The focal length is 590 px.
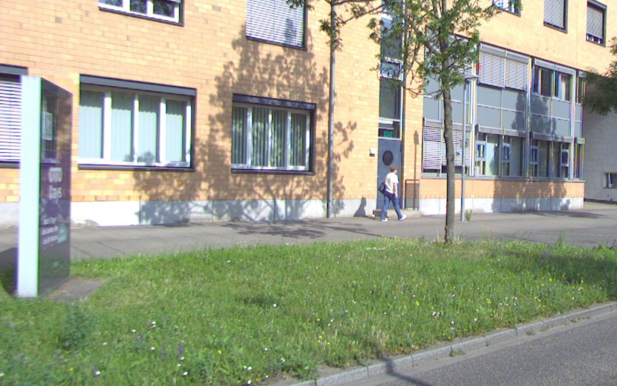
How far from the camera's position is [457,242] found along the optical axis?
11.7 meters

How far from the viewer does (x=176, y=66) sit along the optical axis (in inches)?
598

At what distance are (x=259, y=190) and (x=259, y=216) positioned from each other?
702 mm

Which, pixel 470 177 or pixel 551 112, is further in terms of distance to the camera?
pixel 551 112

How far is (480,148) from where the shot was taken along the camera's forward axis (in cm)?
2273

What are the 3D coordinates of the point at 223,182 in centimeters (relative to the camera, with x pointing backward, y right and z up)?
(-1602, -219, 26)

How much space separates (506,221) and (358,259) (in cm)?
935

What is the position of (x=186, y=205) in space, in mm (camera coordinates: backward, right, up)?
(-15469, -3046, -296)

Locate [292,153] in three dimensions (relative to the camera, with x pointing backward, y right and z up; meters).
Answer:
(-18.28, -0.44, 1.18)

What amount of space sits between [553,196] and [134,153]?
60.1 feet

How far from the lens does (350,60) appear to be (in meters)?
18.3

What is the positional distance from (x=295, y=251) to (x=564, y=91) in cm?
2107

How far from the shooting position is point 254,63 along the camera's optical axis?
53.8ft

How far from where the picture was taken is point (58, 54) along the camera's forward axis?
539 inches

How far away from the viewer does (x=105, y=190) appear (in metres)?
14.4

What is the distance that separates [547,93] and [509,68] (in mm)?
3158

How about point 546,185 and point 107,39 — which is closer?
point 107,39

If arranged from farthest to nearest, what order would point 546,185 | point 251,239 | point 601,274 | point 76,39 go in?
point 546,185 → point 76,39 → point 251,239 → point 601,274

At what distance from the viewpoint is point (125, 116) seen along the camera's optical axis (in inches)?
598

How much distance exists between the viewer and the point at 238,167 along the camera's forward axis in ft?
54.3

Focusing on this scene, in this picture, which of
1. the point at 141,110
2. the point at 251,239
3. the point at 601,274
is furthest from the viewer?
the point at 141,110

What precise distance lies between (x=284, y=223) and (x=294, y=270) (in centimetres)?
681

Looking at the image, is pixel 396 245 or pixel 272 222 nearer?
pixel 396 245
